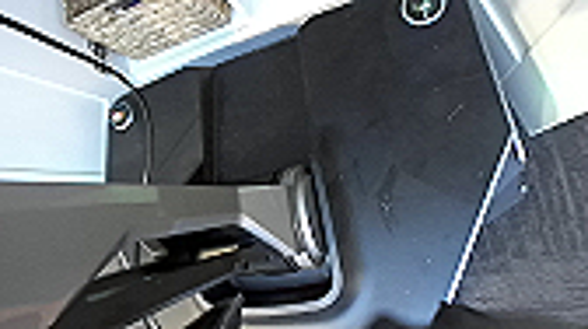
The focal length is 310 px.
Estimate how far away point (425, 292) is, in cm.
34.5
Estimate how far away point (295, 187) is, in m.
0.340
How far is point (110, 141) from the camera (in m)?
0.588
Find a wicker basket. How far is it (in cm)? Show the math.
Position in the image: (138, 26)
Edges: (75, 29), (211, 29)
Span in the image = 211 - 75 = 136 px
Physical span ~ 29.1 cm
Distance from the camera = focal length * physical span / span in the image = 310 * 29.1 / 136 = 66.3 cm
